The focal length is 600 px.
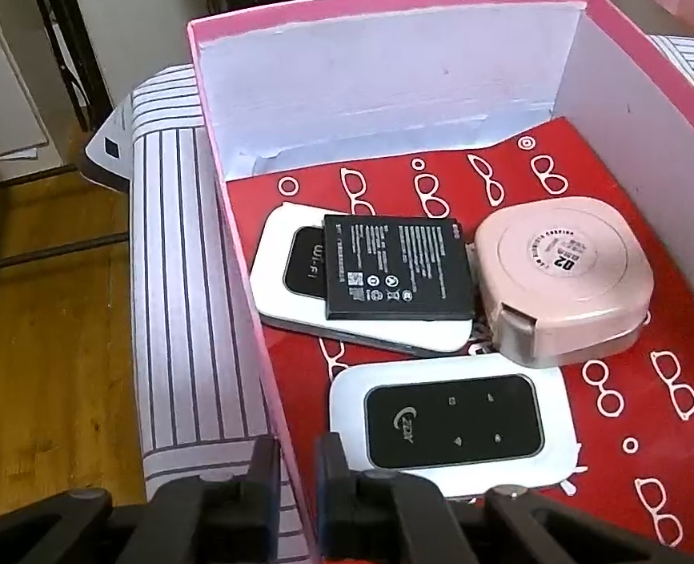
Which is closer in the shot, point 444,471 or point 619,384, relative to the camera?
point 444,471

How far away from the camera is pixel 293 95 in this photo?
0.281m

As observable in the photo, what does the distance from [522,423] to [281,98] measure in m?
0.185

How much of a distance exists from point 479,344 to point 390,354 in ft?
0.128

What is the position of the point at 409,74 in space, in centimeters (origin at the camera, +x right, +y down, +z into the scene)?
(3.3, -10.4, 28.9)

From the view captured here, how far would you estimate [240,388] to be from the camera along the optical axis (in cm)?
25.5

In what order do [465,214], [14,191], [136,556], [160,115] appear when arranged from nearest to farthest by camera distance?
[136,556] < [465,214] < [160,115] < [14,191]

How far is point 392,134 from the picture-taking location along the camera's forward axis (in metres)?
0.315

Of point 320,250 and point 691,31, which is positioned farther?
point 691,31

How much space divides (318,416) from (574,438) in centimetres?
10.6

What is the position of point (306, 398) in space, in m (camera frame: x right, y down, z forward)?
(-0.017, 0.048, 0.245)

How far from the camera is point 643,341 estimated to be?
9.80 inches

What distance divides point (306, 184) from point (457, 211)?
0.259 feet

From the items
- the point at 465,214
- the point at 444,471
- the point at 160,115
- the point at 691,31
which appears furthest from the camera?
the point at 691,31

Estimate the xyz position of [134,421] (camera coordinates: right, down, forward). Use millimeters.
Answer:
(-352, 231, 929)

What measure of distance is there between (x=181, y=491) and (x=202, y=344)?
0.590ft

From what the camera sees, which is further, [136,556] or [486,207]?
[486,207]

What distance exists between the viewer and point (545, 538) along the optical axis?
0.077 metres

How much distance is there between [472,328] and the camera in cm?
25.8

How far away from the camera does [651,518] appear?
0.205 metres

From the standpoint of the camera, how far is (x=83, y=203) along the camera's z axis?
1190mm

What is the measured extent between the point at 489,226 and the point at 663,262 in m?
0.095

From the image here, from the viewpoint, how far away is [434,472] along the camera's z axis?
0.218m
